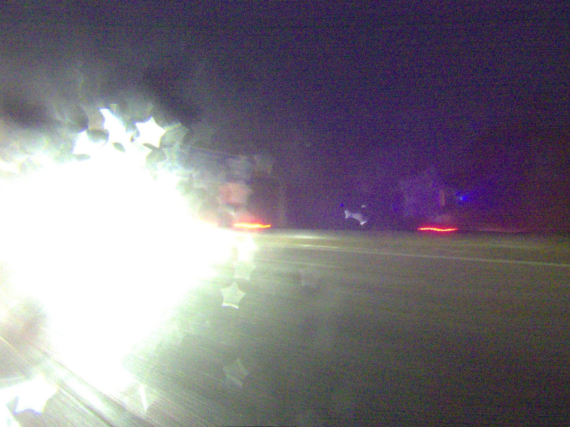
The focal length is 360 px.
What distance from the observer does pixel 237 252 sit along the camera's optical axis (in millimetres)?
13928

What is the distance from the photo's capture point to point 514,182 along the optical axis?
3542 centimetres

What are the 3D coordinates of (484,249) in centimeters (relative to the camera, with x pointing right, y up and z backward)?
(662, -118, -1235)

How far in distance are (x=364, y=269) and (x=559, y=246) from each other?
6.29 meters

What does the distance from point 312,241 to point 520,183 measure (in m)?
27.7

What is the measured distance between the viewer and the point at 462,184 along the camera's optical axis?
65.4 metres

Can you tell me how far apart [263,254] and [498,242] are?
7.93 m

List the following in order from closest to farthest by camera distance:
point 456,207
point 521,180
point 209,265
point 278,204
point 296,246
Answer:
1. point 209,265
2. point 296,246
3. point 521,180
4. point 278,204
5. point 456,207

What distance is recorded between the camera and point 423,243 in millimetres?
13574

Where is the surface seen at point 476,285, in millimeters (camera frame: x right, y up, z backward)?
(3904, -1427, -7596)

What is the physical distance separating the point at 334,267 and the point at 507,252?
5.95 metres

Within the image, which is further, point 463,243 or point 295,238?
point 295,238

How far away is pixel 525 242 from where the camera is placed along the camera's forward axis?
38.6 feet

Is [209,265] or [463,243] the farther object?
[463,243]

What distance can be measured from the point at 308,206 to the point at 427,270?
67.4 m

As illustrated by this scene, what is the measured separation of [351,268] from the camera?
31.9ft

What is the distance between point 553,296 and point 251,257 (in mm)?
8350

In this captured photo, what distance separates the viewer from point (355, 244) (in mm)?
15036

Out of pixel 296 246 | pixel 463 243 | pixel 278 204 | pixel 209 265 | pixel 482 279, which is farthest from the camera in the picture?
pixel 278 204

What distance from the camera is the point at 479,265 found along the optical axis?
10.4 meters

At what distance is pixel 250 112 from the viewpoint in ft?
7.15

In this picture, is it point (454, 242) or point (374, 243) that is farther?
point (374, 243)

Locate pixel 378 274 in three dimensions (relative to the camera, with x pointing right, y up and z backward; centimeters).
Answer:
(231, -146, -903)
